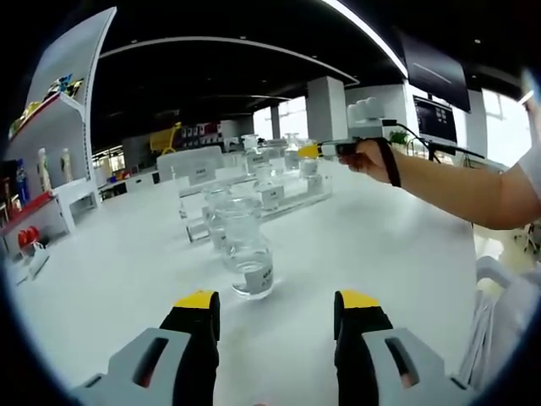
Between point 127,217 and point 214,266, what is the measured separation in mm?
404

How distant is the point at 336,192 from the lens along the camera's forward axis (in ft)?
1.482

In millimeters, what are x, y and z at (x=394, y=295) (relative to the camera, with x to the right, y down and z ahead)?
(117, 89, 131)

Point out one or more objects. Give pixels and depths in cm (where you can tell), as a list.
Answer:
- white lab desk (390, 245): 20.9 cm
- small white label (259, 278): 14.5 cm
- clear acrylic reagent rack (283, 203)

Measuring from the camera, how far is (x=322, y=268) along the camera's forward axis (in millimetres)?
190

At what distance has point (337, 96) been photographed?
3.566 meters

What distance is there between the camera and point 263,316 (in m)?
0.135

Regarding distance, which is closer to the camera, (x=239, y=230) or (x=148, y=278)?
(x=239, y=230)

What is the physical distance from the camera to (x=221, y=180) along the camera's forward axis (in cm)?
31.5

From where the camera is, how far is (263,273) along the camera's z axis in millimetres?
147

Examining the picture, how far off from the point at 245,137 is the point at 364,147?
0.768ft

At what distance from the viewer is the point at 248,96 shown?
4.559m

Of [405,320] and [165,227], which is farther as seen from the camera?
[165,227]

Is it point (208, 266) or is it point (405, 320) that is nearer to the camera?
point (405, 320)

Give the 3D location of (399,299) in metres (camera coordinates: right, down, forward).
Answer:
(0.120, 0.090, 0.125)

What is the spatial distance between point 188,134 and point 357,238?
565.0 cm

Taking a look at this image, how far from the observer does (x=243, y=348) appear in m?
0.104

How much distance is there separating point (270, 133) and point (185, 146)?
271.2cm
